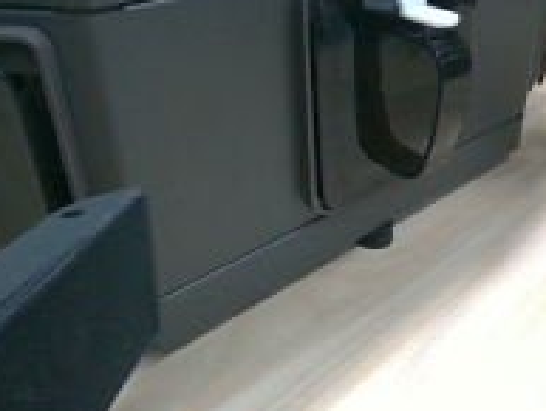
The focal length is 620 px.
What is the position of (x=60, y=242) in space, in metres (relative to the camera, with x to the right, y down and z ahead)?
(-0.024, 0.004, 0.079)

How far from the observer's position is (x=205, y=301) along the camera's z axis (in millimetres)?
196

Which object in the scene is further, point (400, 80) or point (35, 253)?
point (400, 80)

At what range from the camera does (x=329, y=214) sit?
0.698ft

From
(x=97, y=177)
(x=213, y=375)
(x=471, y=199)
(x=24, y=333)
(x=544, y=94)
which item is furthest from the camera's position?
(x=544, y=94)

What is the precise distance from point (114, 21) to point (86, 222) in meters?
0.068

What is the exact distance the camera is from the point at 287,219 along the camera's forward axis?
0.201 metres

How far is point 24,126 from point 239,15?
0.054 m

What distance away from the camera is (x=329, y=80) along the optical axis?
177 millimetres

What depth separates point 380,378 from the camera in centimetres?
18.8

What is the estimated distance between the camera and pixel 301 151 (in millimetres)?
191

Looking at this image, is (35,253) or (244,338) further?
(244,338)

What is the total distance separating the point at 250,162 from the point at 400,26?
5.9cm

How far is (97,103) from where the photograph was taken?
14.5cm

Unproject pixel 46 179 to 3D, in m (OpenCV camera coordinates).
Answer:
(-0.049, -0.006, 0.151)

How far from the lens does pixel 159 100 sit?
15.3cm

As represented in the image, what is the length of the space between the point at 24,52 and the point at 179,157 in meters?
0.043

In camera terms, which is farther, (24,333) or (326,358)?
(326,358)

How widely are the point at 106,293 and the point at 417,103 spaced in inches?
5.35

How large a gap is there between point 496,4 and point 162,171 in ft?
0.466

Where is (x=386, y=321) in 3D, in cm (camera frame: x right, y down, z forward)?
(3.8, 3.9, 20.6)

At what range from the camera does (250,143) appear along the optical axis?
0.580 ft

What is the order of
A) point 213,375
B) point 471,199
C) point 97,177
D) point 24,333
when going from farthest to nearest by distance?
point 471,199 → point 213,375 → point 97,177 → point 24,333
